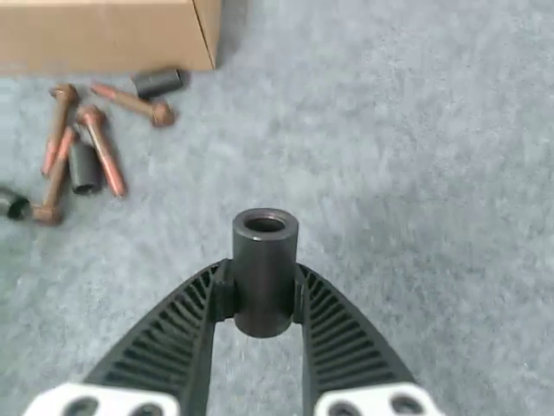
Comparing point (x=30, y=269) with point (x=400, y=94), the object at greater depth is point (x=400, y=94).
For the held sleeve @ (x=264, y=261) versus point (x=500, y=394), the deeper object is point (x=500, y=394).
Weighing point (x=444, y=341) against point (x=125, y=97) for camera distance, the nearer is point (x=444, y=341).
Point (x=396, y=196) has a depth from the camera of 27.1 cm.
